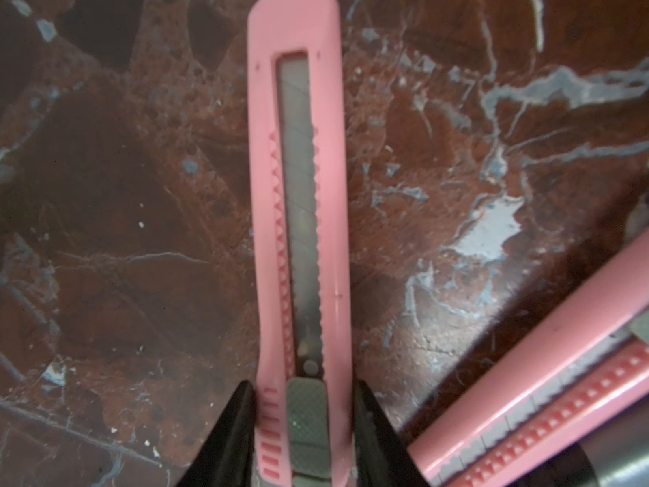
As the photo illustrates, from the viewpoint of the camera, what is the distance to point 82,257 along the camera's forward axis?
0.310 ft

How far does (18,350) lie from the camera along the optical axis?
0.106 metres

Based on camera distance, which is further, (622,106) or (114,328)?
(114,328)

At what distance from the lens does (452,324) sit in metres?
0.092

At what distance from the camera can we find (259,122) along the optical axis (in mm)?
79

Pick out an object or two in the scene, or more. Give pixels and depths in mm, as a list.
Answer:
- art knife (301, 235): 85 mm

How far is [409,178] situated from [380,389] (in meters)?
0.069

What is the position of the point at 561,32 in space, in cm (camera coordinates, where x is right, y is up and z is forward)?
(6.0, 5.1, 7.4)

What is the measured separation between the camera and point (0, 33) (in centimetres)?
8.0

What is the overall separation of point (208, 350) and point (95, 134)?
7.9 centimetres

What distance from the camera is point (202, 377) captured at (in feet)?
0.334

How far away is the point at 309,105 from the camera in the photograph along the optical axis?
79 mm

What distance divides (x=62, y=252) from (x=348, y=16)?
122 millimetres

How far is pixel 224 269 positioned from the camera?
0.303ft

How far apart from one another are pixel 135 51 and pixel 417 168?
92mm

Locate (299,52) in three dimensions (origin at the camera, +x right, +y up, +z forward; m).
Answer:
(-0.007, 0.050, 0.075)

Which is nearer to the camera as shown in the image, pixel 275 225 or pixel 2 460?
pixel 275 225

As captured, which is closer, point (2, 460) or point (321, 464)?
point (321, 464)
